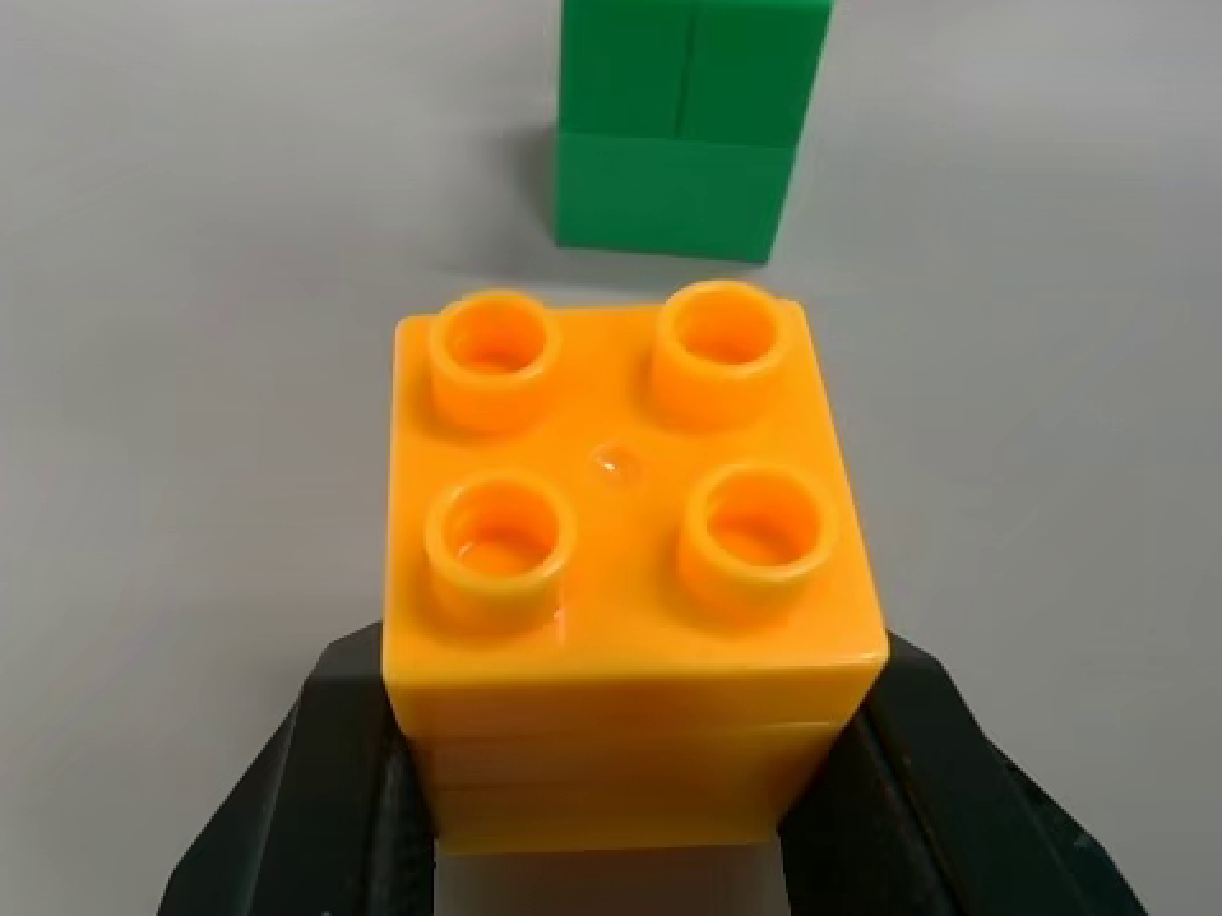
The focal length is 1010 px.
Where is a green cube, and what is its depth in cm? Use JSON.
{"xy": [631, 192], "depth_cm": 13.7}
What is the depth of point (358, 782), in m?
0.07
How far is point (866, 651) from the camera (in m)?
0.07
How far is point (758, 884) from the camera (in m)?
0.09
